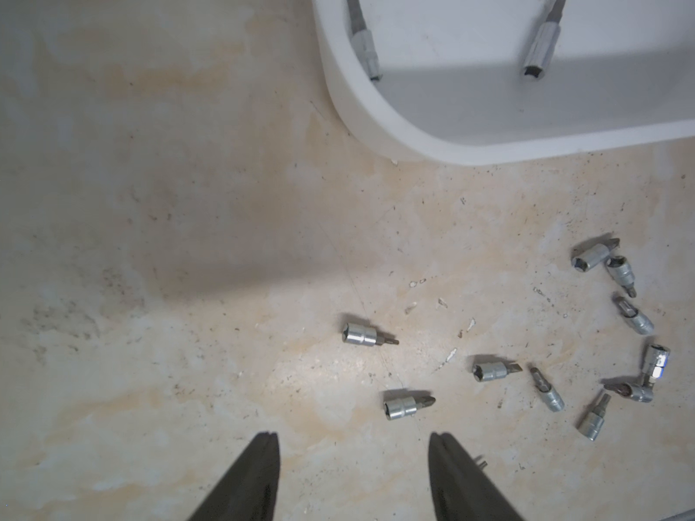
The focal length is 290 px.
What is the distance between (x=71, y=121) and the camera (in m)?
0.12

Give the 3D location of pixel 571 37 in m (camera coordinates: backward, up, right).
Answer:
(-0.160, 0.110, 0.118)

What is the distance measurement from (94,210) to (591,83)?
10.23 inches

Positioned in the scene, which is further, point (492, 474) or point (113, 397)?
point (492, 474)

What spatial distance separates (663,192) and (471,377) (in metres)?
0.17

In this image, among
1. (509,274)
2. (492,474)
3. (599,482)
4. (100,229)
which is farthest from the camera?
(599,482)

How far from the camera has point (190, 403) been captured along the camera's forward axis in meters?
0.15

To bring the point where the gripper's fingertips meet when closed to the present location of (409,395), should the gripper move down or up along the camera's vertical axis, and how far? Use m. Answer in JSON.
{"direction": "down", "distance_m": 0.025}

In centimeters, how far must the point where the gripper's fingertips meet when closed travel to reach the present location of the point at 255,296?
8.1

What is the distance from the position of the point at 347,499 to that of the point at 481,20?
0.26 meters

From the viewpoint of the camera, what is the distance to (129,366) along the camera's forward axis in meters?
0.14

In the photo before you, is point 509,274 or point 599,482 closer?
point 509,274

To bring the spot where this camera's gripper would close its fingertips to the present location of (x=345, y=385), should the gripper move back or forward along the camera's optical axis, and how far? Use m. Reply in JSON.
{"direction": "forward", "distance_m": 0.076}

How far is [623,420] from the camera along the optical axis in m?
0.23

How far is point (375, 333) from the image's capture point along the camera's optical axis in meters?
0.16

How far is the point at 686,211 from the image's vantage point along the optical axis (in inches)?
7.89

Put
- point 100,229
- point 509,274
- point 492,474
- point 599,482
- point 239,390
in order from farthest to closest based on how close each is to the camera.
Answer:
point 599,482 → point 492,474 → point 509,274 → point 239,390 → point 100,229

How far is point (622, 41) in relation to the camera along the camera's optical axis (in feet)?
0.55

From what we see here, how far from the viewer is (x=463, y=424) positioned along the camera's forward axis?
0.19m

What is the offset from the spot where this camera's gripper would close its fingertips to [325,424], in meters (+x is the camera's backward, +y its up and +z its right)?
(-0.077, -0.038, -0.011)

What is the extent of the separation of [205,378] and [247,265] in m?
0.06

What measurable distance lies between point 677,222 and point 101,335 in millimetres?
351

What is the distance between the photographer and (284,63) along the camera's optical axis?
0.14 m

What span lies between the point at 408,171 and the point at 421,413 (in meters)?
0.14

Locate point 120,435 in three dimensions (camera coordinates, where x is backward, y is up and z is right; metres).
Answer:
(-0.146, -0.086, -0.118)

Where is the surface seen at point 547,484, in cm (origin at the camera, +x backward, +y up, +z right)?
(-21.9, -16.0, 15.2)

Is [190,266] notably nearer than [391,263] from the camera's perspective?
Yes
